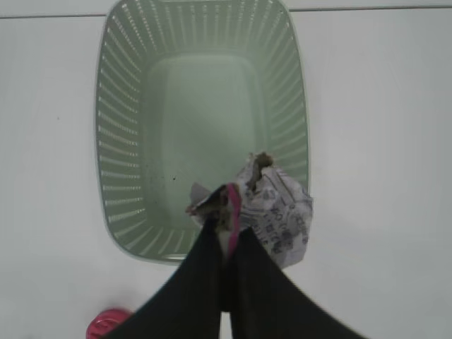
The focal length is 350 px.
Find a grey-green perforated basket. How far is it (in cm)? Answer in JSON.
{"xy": [200, 78], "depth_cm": 35.5}
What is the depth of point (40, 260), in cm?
32.4
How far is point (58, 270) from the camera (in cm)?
32.3
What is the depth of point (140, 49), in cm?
32.7
